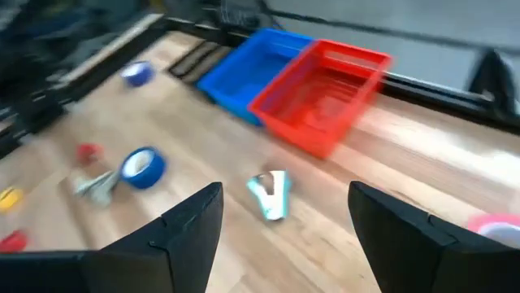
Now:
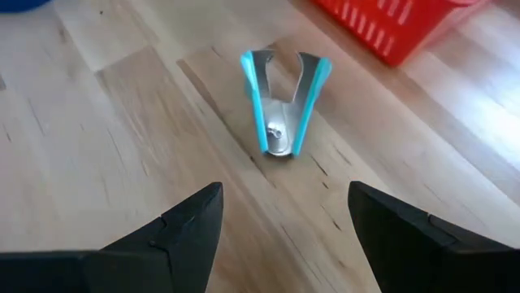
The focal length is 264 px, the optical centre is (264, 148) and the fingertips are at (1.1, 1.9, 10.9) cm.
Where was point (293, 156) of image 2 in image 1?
[283, 218]
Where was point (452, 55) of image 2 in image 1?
[352, 141]
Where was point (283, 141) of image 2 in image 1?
[275, 212]
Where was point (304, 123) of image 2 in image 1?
[282, 202]
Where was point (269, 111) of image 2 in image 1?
[266, 201]
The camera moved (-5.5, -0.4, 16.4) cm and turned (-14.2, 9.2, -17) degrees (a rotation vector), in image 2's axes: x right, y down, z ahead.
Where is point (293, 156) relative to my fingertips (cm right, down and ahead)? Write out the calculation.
Match in image 1: (283, 218)
Lens distortion: small
Corrected for the turn = (283, 218) rotated by (14.2, -9.2, 17) degrees = (230, 148)
Shift in x = 230 - 293 = -63 px
Pixels from centre = 230 - 264 = -34 px
Depth = (focal length * move right - pixels from centre * move ahead) / shift = (264 * (-5.5) - (-34) * 16.4) / (-63) = (-1452 - (-557.6)) / (-63) = -894.4 / (-63) = 14.2 cm
Right of the camera = (x - centre x) * depth / focal length = (293 - 264) * 14.2 / 264 = 1.6 cm
Down from the camera = (y - centre y) * depth / focal length = (156 - 148) * 14.2 / 264 = 0.4 cm
From the fingertips = (right, down, depth) - fingertips = (1.6, 0.4, 14.2) - (1.1, 1.9, 10.9) = (0.5, -1.5, 3.3) cm
Would closing now pinch that exact spot? no
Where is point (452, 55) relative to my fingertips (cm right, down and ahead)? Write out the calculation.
Match in image 1: (352, 141)
Lens distortion: small
Corrected for the turn = (352, 141) rotated by (14.2, -9.2, 17) degrees = (317, 96)
Shift in x = 317 - 452 = -135 px
Pixels from centre = 317 - 264 = 53 px
Depth = (focal length * move right - pixels from centre * move ahead) / shift = (264 * (-5.5) - 53 * 16.4) / (-135) = (-1452 - 869.2) / (-135) = -2321.2 / (-135) = 17.2 cm
Right of the camera ≈ 12.5 cm
Down from the camera ≈ -6.1 cm
From the fingertips = (right, down, depth) - fingertips = (12.5, -6.1, 17.2) - (1.1, 1.9, 10.9) = (11.4, -8.0, 6.3) cm
Would closing now pinch that exact spot? no
